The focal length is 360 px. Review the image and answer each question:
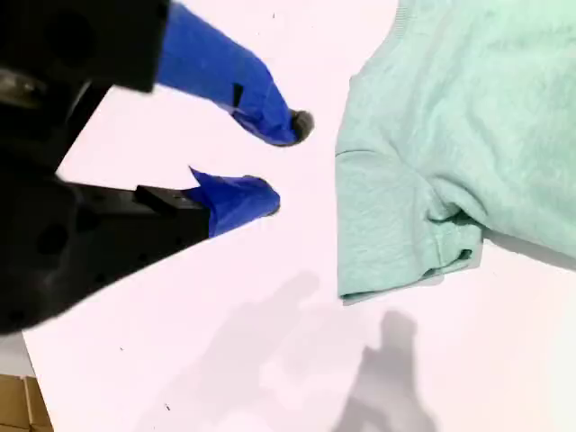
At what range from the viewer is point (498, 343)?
115 millimetres

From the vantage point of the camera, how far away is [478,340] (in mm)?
118

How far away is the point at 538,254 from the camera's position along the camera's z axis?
11.3 cm

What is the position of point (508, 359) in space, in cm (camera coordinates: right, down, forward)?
(7.0, 4.4, 11.2)

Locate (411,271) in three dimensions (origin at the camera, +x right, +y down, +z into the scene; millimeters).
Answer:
(44, 18, 129)

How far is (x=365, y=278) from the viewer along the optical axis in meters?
0.139

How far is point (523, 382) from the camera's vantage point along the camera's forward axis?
10.9cm

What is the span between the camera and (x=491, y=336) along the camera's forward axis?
116 millimetres

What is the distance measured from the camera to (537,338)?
0.109 m

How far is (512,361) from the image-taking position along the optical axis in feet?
0.366

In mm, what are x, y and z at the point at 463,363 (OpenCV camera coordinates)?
(58, 48, 119)

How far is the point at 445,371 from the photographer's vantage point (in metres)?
0.121
